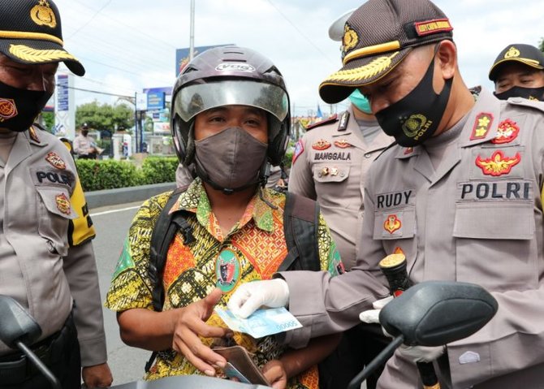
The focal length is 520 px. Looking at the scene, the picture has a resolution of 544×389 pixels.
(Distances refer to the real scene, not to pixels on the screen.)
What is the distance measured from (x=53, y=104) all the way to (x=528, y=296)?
90.0 feet

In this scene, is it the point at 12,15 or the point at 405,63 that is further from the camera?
the point at 12,15

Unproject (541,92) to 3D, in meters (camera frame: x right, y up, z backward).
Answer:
(2.04, 0.77, -3.98)

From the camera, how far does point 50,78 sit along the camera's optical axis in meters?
2.04

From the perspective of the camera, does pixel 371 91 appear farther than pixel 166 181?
No

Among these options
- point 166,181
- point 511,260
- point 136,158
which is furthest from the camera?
point 136,158

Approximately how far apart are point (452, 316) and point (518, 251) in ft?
1.69

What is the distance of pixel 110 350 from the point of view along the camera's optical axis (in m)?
3.94

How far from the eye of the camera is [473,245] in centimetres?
140

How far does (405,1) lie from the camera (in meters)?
1.54

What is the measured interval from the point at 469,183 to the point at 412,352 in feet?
1.67

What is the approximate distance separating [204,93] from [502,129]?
903 millimetres

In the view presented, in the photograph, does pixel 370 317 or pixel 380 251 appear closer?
pixel 370 317

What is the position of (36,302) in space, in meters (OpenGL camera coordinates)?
(-0.81, -0.37, -1.80)

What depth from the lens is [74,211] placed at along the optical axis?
2133 mm

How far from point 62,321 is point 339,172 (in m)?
1.59

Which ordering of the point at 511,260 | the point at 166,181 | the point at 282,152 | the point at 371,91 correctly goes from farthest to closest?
the point at 166,181, the point at 282,152, the point at 371,91, the point at 511,260

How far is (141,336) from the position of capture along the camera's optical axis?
1.55 m

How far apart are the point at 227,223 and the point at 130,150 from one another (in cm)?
3621

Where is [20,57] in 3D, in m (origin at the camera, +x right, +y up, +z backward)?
(-0.86, 0.47, -1.79)

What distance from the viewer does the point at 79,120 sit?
66.9 metres

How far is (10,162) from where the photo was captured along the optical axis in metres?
1.91

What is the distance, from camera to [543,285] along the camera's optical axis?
51.9 inches
